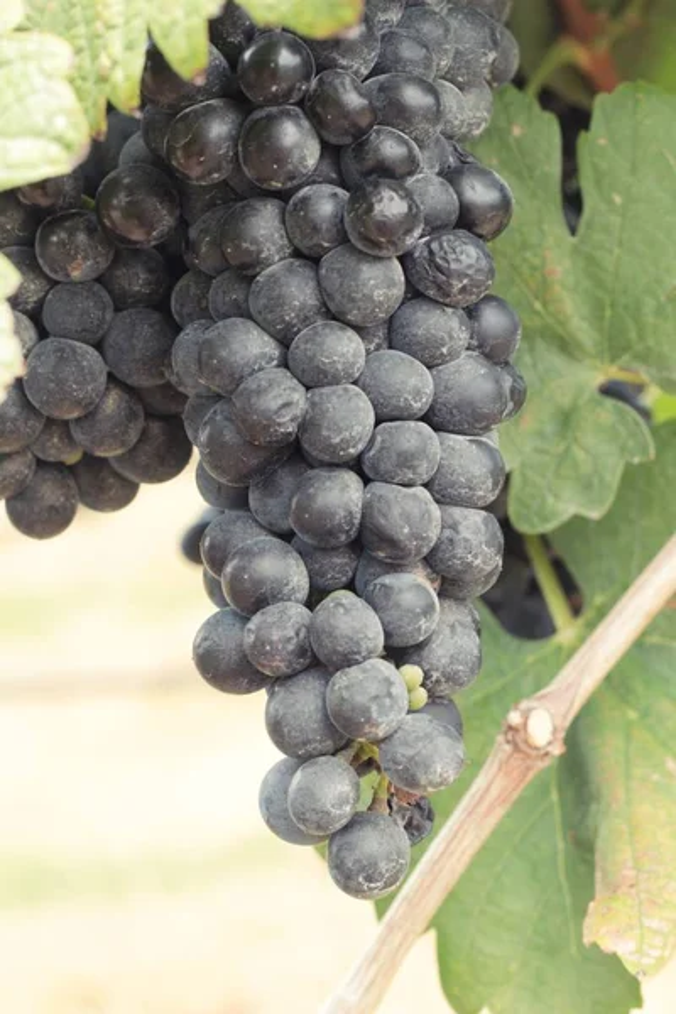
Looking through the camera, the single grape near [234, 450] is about 30.8 centimeters away.
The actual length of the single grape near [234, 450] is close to 1.3 centimeters.
